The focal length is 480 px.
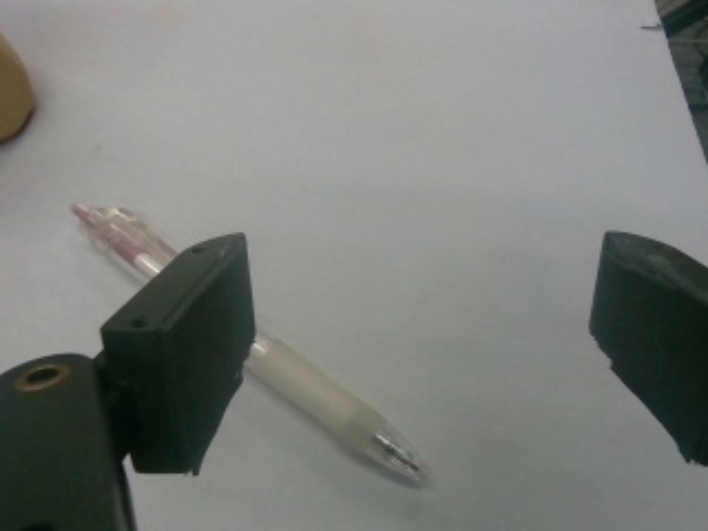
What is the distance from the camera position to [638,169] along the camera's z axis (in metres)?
0.179

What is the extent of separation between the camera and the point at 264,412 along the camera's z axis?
0.458 ft

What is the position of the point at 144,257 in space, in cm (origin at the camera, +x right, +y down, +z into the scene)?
(-7.1, -0.3, 17.0)

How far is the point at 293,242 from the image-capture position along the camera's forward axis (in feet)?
0.558

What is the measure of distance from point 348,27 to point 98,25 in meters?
0.125

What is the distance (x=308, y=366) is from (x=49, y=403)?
86 mm

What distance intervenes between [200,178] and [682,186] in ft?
0.604

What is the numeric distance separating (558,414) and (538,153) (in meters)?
0.103

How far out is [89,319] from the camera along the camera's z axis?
159 mm

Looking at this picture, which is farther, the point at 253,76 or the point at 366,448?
the point at 253,76

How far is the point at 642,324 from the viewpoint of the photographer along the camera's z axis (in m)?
0.082

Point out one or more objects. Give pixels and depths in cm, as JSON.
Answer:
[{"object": "pen", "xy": [297, 375], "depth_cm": 14.3}]

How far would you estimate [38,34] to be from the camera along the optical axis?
0.807 feet

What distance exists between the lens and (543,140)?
19.0 cm

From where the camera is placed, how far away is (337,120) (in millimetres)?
202

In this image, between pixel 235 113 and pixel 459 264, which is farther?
pixel 235 113

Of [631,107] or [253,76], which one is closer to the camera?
[631,107]

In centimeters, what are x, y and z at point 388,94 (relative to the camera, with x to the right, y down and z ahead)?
(1.5, -7.5, 20.9)
